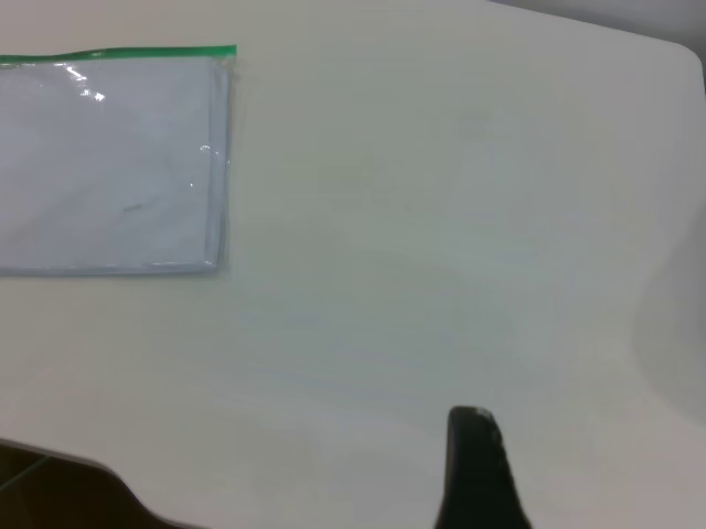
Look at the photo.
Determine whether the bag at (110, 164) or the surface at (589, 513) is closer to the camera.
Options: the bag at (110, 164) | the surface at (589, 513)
the surface at (589, 513)
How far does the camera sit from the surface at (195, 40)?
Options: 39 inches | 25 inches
25 inches
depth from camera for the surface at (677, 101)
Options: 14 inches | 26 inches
26 inches
